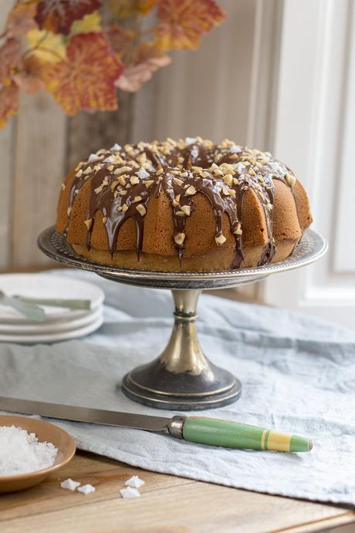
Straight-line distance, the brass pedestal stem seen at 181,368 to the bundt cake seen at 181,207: 0.19 m.
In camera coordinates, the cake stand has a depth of 1.25 m.
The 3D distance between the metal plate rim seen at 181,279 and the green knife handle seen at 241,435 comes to 0.15 m.
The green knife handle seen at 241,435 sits 1.11 m from the camera.
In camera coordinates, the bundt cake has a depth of 1.13 m.
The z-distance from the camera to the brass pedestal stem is 1.24 m.
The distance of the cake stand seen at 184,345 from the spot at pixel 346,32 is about 0.59 m.
